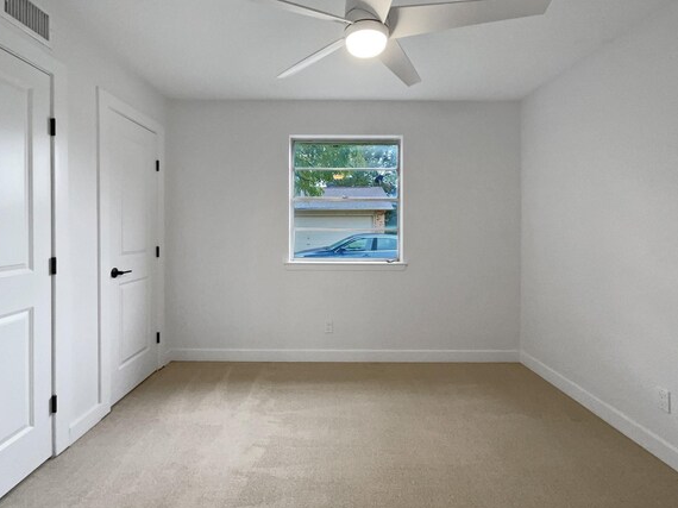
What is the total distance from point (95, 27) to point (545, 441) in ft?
12.2

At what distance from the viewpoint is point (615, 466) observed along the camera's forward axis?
2.26 m

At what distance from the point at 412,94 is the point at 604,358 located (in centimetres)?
258

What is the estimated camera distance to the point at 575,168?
3129 mm

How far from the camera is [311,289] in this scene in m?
4.01

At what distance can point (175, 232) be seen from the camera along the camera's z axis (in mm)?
3940

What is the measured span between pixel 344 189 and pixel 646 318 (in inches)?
102

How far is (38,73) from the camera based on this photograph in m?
2.12

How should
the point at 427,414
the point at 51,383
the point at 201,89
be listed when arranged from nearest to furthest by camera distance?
the point at 51,383 < the point at 427,414 < the point at 201,89

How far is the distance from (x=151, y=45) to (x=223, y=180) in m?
1.38

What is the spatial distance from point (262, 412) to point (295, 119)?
260 cm

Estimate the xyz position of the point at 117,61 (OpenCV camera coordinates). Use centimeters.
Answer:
(-159, -138, 294)

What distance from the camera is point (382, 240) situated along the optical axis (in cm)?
413

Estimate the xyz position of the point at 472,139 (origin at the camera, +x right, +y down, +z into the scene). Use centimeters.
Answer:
(127, -109, 398)

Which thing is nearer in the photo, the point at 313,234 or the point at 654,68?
the point at 654,68

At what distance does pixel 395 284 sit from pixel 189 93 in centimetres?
258

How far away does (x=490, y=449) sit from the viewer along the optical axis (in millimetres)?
2425

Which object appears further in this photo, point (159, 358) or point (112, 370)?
point (159, 358)

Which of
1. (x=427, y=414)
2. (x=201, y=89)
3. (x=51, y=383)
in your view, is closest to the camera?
(x=51, y=383)

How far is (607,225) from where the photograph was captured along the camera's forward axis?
2.79 metres

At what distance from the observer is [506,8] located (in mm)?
1637

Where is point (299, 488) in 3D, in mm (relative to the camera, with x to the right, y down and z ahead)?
(-194, 1137, 2041)

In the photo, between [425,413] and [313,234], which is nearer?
[425,413]
